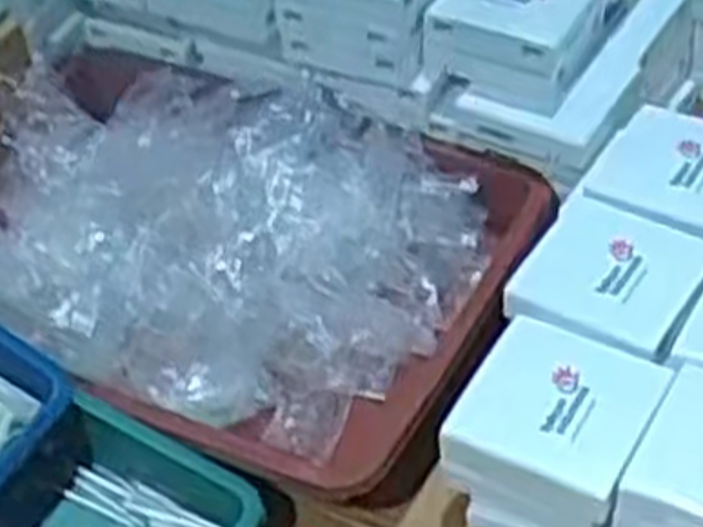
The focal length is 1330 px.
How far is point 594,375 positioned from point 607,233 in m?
0.09

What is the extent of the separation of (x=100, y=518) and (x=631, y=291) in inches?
11.41

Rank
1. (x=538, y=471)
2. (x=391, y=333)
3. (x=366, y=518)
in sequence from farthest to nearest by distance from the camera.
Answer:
(x=391, y=333)
(x=366, y=518)
(x=538, y=471)

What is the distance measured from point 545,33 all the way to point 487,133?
66 mm

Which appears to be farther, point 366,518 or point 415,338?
point 415,338

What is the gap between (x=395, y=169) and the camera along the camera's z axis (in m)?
0.79

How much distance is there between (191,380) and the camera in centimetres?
70.3

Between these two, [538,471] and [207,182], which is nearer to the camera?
[538,471]

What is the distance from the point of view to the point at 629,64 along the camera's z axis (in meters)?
0.79

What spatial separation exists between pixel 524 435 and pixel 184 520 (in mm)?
182

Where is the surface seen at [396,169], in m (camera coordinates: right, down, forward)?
(0.027, -0.055, 0.787)

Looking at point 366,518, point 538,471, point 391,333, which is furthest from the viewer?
point 391,333

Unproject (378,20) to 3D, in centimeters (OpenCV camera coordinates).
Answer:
(1.5, -13.7, 76.2)

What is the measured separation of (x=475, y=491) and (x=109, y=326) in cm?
22.5

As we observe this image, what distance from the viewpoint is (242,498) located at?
0.65 m

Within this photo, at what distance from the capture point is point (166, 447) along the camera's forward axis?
2.172 ft

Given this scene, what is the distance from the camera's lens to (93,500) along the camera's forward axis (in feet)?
2.20

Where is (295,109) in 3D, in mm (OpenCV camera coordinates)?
(-34, -92, 803)

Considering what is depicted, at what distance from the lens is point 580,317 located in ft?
2.16

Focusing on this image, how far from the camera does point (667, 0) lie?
809mm

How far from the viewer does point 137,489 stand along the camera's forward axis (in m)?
0.67

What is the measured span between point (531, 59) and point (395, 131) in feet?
0.31
